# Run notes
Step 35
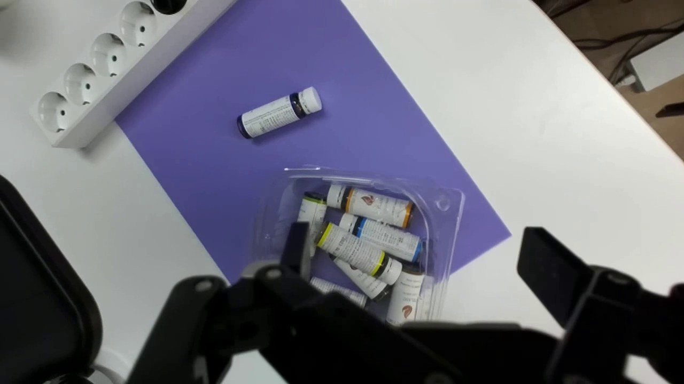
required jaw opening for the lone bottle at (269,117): 24 mm.
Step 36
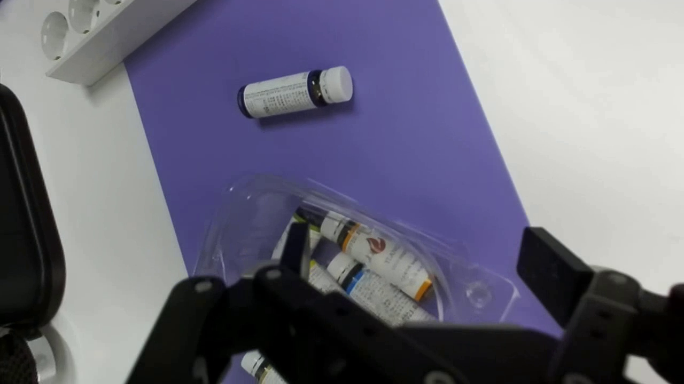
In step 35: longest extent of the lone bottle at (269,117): 80 mm.
